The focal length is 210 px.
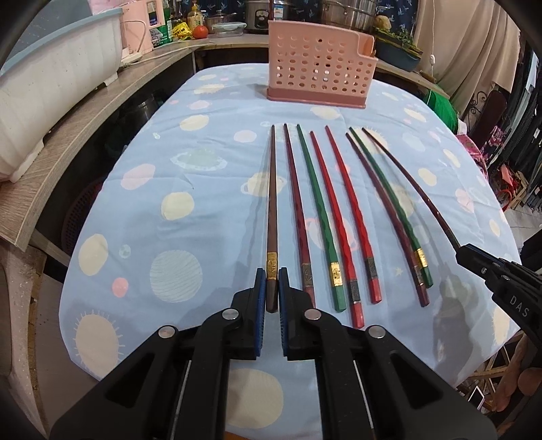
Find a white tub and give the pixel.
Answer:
(51,85)

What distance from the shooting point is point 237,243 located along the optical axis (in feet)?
0.567

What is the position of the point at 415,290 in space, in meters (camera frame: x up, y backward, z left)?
(-0.065, -0.151, -0.133)

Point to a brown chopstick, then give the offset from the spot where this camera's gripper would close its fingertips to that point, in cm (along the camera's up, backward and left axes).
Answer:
(272, 203), offset (5.0, -6.1, -0.1)

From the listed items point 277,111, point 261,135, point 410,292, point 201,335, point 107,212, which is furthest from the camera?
point 277,111

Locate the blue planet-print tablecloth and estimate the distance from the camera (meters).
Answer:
[169, 162], 0.224 meters

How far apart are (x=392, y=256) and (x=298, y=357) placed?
0.150m

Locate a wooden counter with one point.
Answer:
[68, 135]

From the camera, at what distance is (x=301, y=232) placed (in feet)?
0.588

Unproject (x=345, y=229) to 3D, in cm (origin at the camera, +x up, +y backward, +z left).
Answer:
(-0.9, -18.4, -6.8)

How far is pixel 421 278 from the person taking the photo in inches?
6.08

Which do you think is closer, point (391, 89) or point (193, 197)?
point (193, 197)

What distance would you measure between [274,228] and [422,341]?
0.173m

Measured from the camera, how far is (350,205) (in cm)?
20.0

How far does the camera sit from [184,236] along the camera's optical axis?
0.174 metres

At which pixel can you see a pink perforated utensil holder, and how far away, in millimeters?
(320, 64), 259 millimeters

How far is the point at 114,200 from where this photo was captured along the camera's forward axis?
192 mm

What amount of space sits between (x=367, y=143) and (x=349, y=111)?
0.093 m

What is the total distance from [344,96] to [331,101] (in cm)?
2.5

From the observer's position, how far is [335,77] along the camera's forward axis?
0.907ft

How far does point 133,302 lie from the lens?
0.137 meters

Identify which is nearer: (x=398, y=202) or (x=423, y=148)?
(x=398, y=202)
